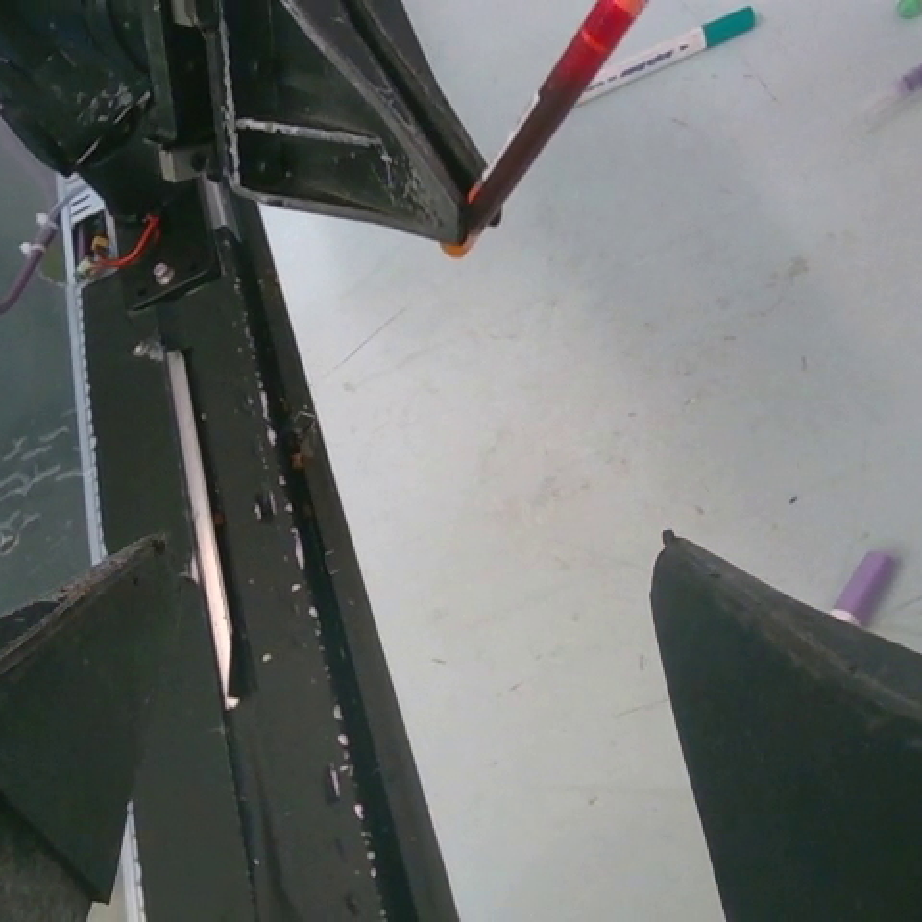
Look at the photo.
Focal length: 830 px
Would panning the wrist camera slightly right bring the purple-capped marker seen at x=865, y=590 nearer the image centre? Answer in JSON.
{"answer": "yes"}
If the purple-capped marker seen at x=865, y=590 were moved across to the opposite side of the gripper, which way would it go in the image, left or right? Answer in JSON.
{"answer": "left"}
